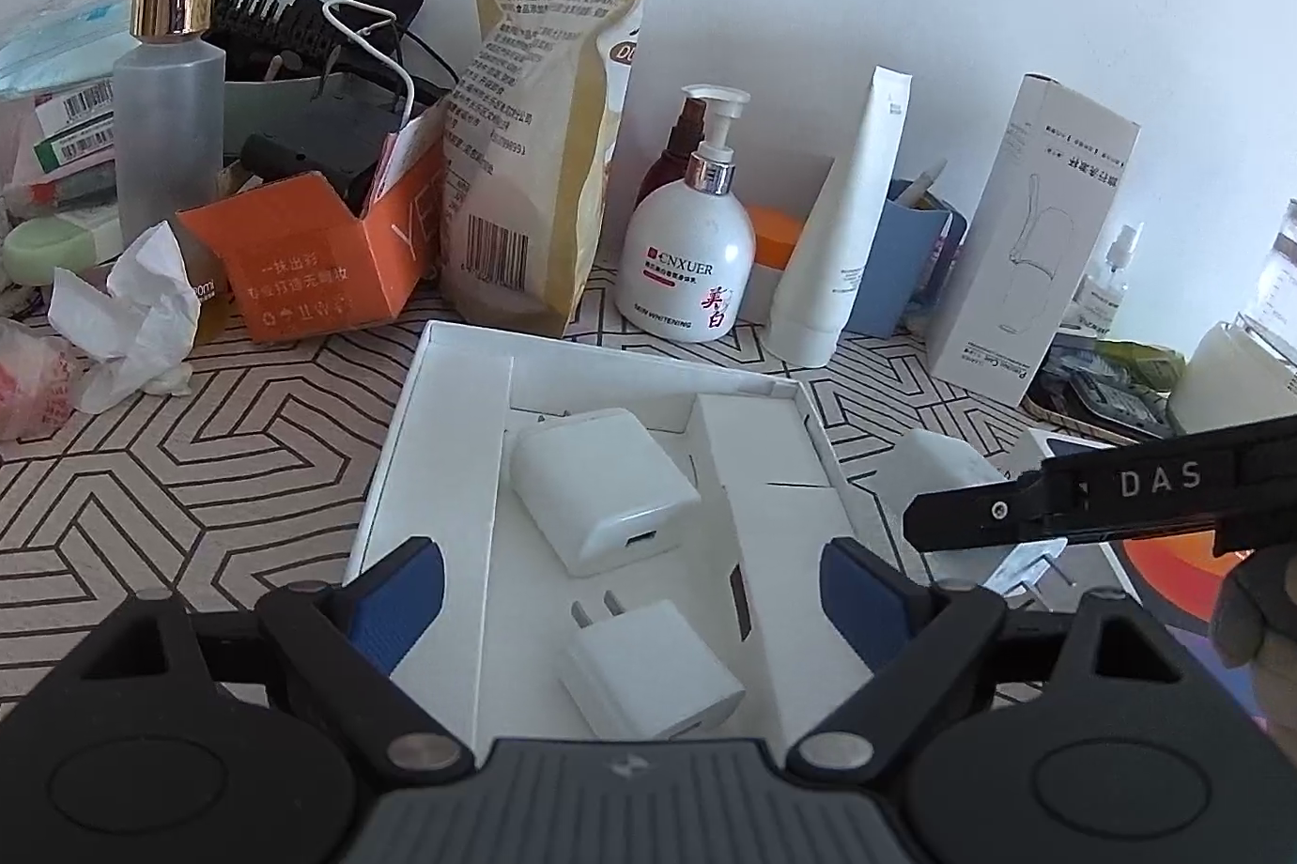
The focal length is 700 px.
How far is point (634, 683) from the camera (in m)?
0.189
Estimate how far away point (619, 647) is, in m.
0.199
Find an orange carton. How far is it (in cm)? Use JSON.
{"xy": [312, 268], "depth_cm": 29.8}
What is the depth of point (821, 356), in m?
0.420
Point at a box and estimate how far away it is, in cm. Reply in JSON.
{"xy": [1063, 157], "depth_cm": 35.4}
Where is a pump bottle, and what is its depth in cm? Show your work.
Position in the image: (687, 251)
Edge pixels: (669, 339), (725, 87)
Size in the image = √((725 - 669)² + (339 - 87)²) = 258 px
Actual size ≈ 14.7 cm
Depth = focal length × actual size / size in the image = 700 × 14.7 / 258 = 39.9 cm
